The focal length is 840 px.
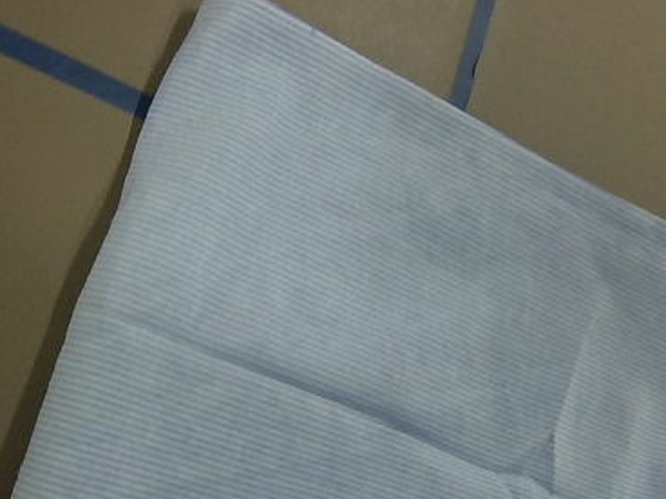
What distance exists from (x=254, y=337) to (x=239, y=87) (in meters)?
0.097

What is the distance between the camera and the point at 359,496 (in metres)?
0.335

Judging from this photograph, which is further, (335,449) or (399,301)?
(399,301)

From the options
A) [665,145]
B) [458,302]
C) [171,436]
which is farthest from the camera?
[665,145]

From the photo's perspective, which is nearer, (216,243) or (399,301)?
(216,243)

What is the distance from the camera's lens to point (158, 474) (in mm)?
292

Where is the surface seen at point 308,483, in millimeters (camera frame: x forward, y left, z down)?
(323, 9, 91)

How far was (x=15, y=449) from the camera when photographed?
11.13 inches

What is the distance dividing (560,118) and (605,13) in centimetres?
6.3

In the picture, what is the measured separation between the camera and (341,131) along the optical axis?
349 millimetres

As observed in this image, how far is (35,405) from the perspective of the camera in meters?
0.288

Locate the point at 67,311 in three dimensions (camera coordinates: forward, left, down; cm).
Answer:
(29.7, 9.6, 2.2)

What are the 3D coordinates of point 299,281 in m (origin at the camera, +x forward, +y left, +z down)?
(0.332, 0.013, 0.012)

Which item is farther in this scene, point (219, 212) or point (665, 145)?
point (665, 145)

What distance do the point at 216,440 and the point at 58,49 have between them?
15.5 cm

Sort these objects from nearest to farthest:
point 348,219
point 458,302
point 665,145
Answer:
point 348,219 → point 458,302 → point 665,145

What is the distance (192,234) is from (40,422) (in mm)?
88

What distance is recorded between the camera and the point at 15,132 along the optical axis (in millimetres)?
297

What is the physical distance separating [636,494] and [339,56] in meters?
0.239

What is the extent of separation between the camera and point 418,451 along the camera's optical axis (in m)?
0.350

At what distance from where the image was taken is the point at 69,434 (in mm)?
281

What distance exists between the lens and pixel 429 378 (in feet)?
1.175

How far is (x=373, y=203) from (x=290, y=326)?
64 millimetres
